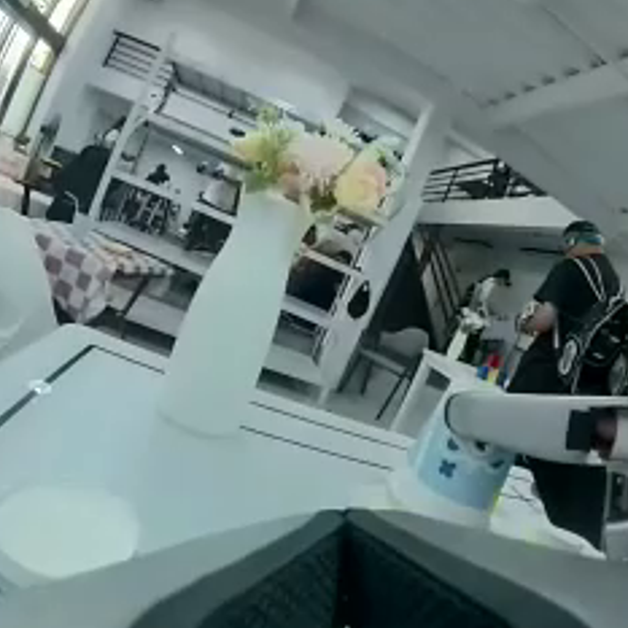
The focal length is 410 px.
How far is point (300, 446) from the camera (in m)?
0.446
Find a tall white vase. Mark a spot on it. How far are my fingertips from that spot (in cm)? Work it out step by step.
Where the fingertips would meet: pixel (363, 500), depth ~ 11.0 cm
Tall white vase: pixel (208, 378), depth ~ 37.1 cm
Forward = object depth - fingertip depth = 37.1 - 11.0 = 26.1 cm
Right of the fingertips ~ -12.7 cm
Down from the fingertips ~ 0.8 cm
Total distance = sqrt(forward**2 + right**2 + down**2) = sqrt(26.1**2 + (-12.7)**2 + 0.8**2) = 29.0 cm
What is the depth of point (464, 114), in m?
3.333
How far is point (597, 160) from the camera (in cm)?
328.0
